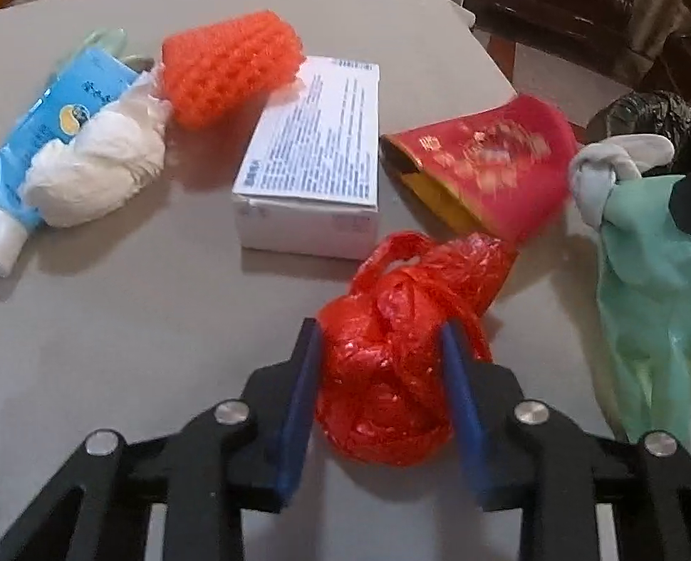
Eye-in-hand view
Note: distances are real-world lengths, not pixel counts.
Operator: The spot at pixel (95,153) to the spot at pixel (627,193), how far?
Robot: 20.4 cm
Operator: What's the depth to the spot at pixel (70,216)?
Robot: 16.0 cm
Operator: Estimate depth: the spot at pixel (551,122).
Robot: 17.5 cm
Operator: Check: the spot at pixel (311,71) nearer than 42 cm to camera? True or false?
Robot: true
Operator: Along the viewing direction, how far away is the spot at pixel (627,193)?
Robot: 12.6 cm
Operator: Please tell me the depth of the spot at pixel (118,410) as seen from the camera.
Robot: 13.3 cm
